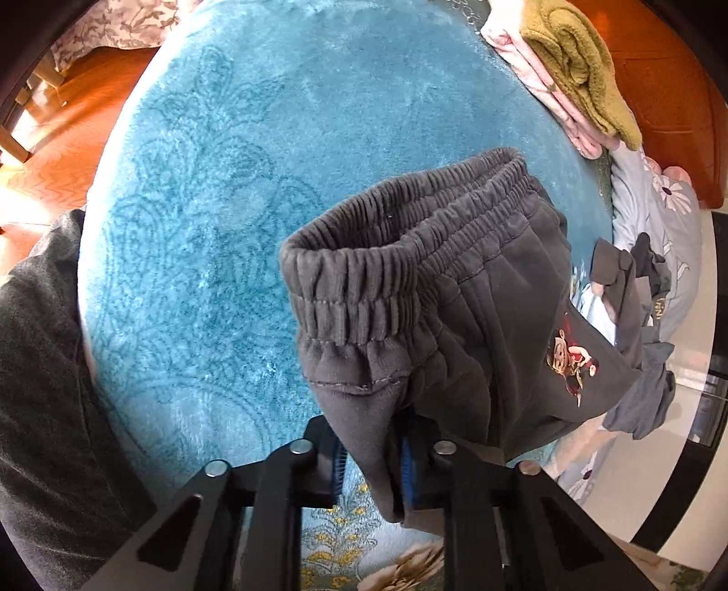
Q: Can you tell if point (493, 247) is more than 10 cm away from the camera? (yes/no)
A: yes
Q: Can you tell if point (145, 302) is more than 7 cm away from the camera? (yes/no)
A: yes
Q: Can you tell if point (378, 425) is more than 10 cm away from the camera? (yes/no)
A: no
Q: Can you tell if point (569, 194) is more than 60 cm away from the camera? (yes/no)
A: no
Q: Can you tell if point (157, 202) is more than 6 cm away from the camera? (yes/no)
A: yes
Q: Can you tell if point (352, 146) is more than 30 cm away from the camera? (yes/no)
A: no
